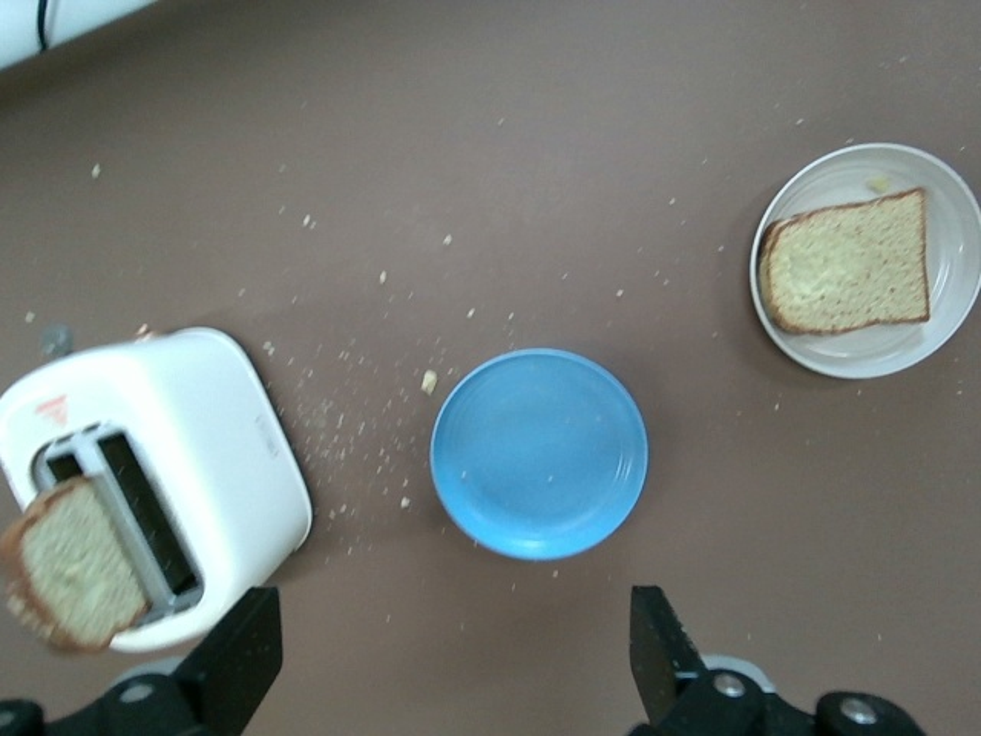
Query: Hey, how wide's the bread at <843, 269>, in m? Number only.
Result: 0.140
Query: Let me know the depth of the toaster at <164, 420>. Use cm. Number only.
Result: 41.4
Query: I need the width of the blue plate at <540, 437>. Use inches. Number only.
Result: 7.8
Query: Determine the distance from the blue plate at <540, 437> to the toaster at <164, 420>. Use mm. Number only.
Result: 311
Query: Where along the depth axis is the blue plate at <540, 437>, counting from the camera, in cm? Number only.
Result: 55.8
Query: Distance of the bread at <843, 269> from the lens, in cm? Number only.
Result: 50.7
